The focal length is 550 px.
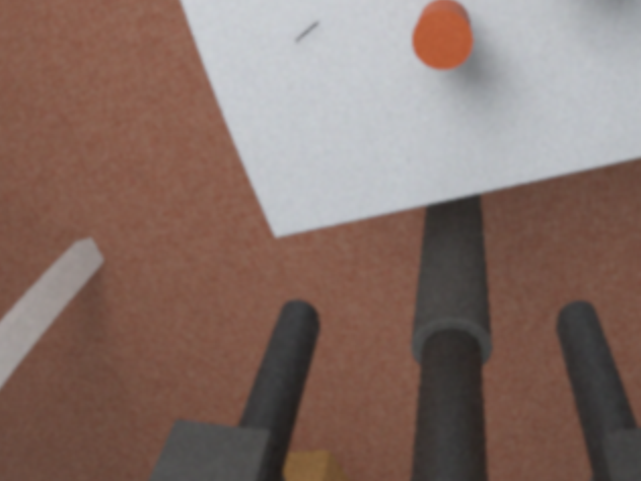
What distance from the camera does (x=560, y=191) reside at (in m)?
1.113

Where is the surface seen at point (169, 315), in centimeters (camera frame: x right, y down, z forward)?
(-45.3, 22.4, 158.2)

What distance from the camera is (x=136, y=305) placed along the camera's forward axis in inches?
62.79

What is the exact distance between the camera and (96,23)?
1.152 m

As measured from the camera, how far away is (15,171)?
56.95 inches

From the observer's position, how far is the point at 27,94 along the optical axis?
130.0 cm

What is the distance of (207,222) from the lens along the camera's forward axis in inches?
53.82

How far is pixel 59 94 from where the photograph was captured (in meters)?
1.275

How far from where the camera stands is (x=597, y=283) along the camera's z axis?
1.215 meters

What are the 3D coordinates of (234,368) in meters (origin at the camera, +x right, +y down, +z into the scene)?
(-0.272, 0.389, 1.640)

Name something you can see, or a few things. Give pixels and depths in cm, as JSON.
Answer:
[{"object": "cylinder", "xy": [443, 35], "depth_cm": 35.0}]
